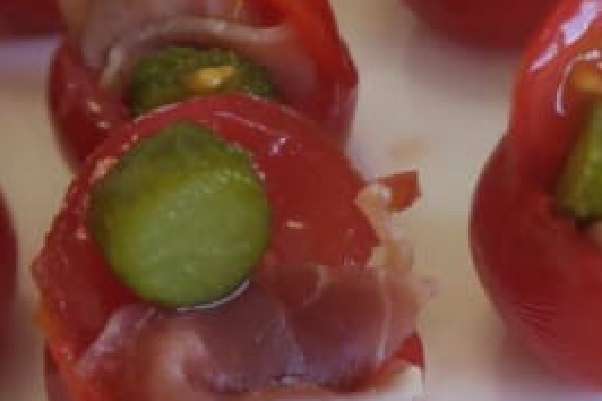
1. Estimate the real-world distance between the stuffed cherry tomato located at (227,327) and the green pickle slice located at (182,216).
Approximately 1.1 centimetres
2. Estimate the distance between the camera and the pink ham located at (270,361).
Approximately 20.0 centimetres
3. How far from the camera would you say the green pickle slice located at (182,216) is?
Approximately 19.4 centimetres
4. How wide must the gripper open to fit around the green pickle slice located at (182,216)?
Approximately 1.5 centimetres
